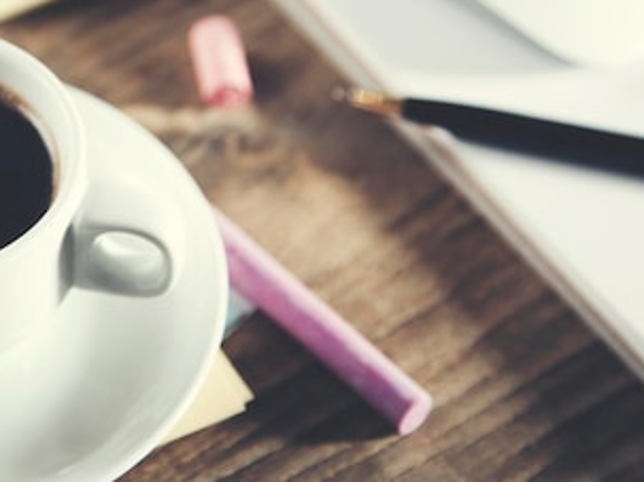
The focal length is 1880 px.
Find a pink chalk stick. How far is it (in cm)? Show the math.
Position in the image: (324, 332)
Edges: (217, 221), (421, 421)
Apparent size = √((421 - 217)² + (421 - 221)²) = 286 px
Real size ≈ 6.3 cm
Distance = focal length · real size / apparent size = 1880 · 6.3 / 286 = 41.4 cm
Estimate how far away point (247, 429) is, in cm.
40.7
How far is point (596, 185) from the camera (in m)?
0.428
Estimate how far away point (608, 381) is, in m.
0.415
